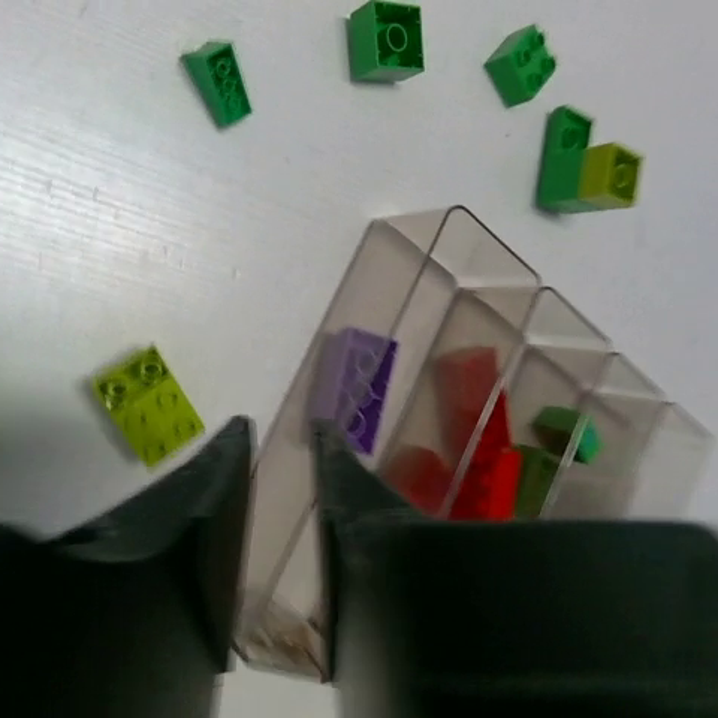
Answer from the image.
Going 4.6cm along the direction the fingers point: short of the purple lego at pixel column 346, row 400 still? -> yes
How far away does the small dark green lego at pixel column 385, row 38 sit from the point where this was shot? Measure in cm. -> 29.3cm
Is the purple lego at pixel column 346, row 400 further left than the gripper is? -> no
lateral delta fingertips to the small dark green lego at pixel column 385, row 38
Measure in cm. -> right by 4.5cm
